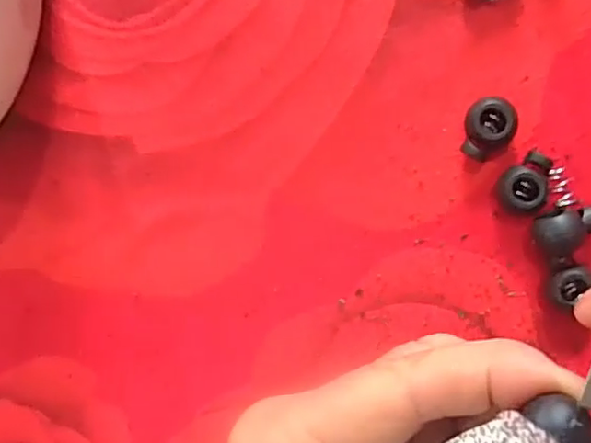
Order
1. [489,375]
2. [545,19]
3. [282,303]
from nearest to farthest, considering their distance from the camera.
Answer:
[489,375] → [545,19] → [282,303]

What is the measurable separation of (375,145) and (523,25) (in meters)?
0.058

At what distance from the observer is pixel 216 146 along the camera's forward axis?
19.8 centimetres

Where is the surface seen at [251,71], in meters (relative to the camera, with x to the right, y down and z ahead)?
(-0.013, -0.048, 0.195)

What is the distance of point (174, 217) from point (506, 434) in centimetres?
12.6

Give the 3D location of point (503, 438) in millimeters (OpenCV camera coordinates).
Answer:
(46, 48, 124)

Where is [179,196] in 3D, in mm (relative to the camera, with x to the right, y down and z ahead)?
(-37, -8, 202)

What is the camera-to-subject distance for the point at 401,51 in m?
0.185

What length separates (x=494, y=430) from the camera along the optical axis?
12.6 cm

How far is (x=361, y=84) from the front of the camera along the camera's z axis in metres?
0.188

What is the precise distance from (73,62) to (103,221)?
52mm

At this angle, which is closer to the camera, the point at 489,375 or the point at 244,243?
the point at 489,375

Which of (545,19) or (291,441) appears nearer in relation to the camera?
(291,441)

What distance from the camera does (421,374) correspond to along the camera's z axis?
137 mm

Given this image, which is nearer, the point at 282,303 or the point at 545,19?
the point at 545,19

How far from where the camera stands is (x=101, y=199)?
207mm

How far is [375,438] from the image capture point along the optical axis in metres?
0.136

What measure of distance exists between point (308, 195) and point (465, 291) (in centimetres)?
6.0

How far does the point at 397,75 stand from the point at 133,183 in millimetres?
93

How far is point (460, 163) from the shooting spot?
0.184 metres

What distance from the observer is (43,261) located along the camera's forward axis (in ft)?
0.699

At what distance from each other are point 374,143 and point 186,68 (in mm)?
66

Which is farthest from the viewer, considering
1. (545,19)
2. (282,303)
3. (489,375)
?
(282,303)
